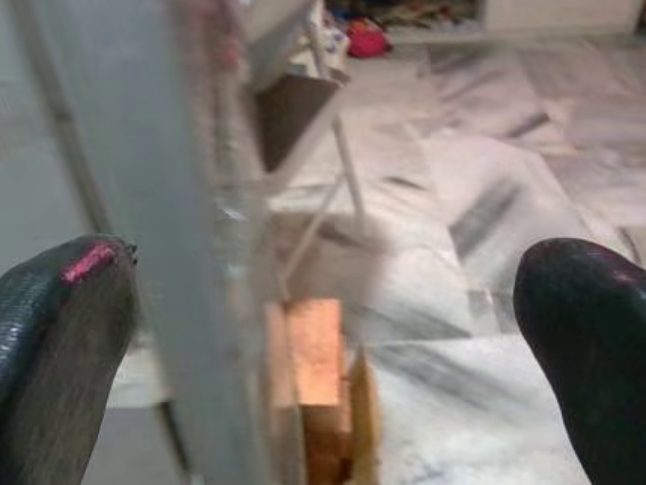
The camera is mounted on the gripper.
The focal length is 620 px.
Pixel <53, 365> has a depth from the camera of 6.9cm.
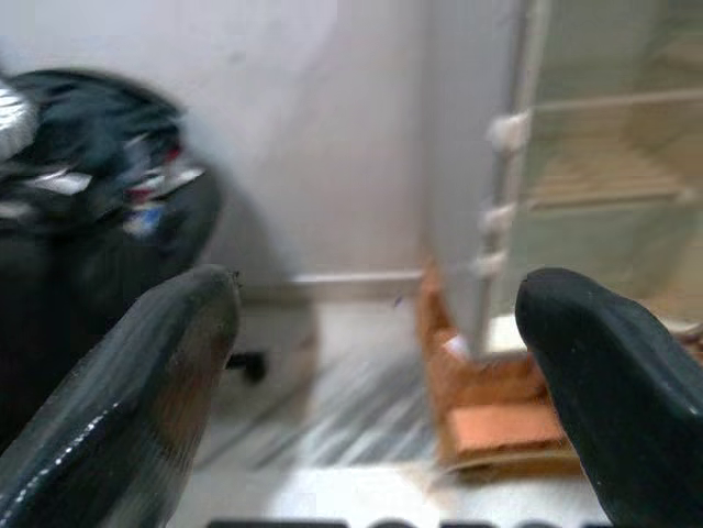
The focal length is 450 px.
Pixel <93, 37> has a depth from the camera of 89.1cm.
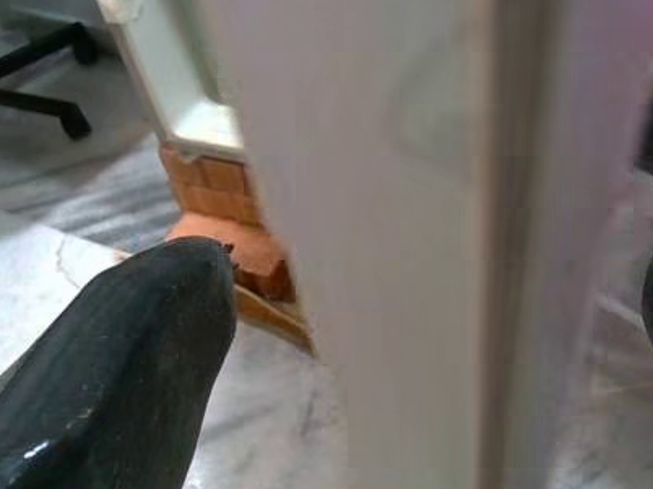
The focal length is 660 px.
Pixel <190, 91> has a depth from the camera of 97.2cm.
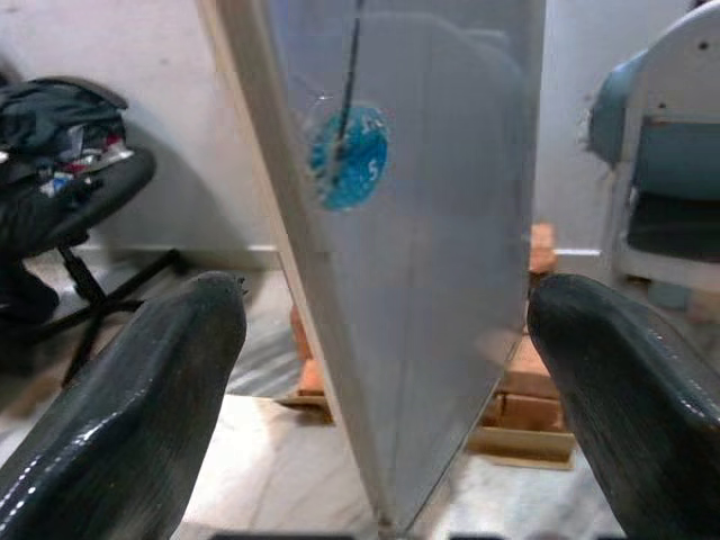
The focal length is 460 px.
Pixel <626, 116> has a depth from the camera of 62.1cm.
